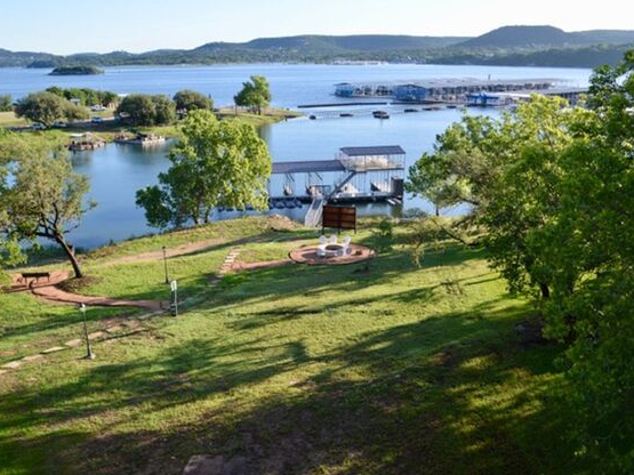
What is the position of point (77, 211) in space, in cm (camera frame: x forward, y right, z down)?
(2579, -1041, -112)

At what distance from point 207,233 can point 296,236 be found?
5415 mm

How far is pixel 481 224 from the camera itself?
17.2 meters

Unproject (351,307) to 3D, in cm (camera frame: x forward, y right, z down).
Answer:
(2034, 116, 238)

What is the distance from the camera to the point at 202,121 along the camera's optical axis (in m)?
41.8

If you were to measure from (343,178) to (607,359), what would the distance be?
55.7 meters

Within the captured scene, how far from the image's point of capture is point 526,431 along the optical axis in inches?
478

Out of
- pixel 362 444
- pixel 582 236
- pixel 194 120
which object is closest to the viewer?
pixel 582 236

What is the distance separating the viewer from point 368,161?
62288 mm

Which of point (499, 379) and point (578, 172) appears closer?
point (578, 172)

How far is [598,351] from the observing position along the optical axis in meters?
8.61

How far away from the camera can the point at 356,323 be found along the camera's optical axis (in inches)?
739

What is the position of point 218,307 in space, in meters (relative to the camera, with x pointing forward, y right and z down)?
(21.12, -3.47, 2.48)

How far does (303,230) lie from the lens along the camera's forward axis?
36928 mm

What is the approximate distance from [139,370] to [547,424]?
9917 mm

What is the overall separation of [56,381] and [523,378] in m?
11.5

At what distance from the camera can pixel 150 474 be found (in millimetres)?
10819

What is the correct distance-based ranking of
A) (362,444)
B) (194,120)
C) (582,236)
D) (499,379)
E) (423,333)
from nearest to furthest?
(582,236)
(362,444)
(499,379)
(423,333)
(194,120)

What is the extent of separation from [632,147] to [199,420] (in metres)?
9.67

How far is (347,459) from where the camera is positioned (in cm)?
1119

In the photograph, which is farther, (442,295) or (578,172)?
(442,295)

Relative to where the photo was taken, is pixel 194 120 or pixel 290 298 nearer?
pixel 290 298

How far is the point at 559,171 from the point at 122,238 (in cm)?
3959
